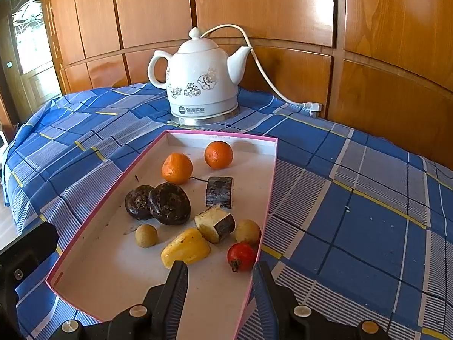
Q1. To shove the cloth at (372, 231) toward the middle of the image, which side of it do you press on, right or left?
A1. Right

Q2. After exchanging the two side halves of this picture, would the right half contain the part of the cloth at (372, 231)?
A2. No

Q3. Suppose the image is rotated 180 degrees. Which of the yellow fruit at (190, 247) or the white ceramic electric kettle would end up nearer the bottom edge?
A3. The white ceramic electric kettle

